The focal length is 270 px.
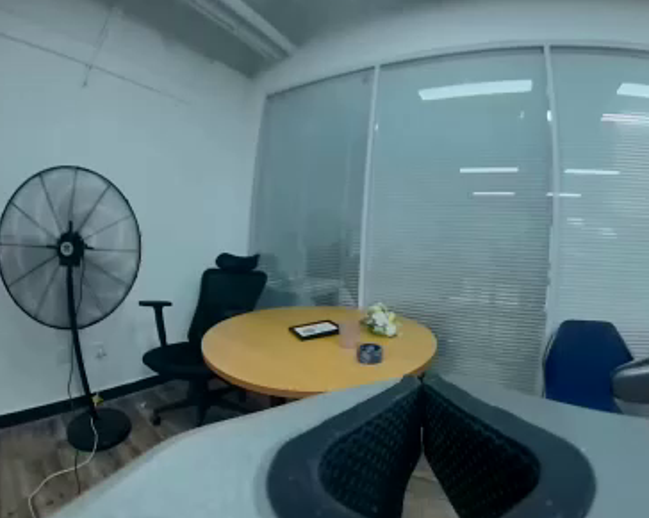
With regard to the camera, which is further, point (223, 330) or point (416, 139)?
point (416, 139)

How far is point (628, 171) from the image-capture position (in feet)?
2.35

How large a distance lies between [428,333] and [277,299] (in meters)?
1.28

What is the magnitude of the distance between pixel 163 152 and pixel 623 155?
2807mm

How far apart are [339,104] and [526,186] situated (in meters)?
1.35

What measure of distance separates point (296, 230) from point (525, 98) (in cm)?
168.4

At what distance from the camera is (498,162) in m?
1.14

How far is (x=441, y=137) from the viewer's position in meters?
1.32

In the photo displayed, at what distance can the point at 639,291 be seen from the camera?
713 mm

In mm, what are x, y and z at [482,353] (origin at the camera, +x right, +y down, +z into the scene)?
(807, 526, 1228)

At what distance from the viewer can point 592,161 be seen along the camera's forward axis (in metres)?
0.83

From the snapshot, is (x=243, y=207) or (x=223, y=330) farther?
(x=243, y=207)

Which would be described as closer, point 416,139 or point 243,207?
point 416,139

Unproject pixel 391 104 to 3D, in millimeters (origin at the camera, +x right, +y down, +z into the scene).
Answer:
(373, -978, 1503)

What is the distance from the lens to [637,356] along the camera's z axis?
708 millimetres

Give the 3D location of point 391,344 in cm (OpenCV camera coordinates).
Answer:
(25.6, 34.9, 104.2)

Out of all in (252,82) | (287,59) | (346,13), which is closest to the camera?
(346,13)

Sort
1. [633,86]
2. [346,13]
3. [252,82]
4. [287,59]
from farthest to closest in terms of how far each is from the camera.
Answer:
[252,82] > [287,59] > [346,13] > [633,86]

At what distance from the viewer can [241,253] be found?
89.91 inches

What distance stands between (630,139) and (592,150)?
0.23 metres

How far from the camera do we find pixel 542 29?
886 mm

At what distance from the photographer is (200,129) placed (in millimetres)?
2002

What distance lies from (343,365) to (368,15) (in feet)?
7.51
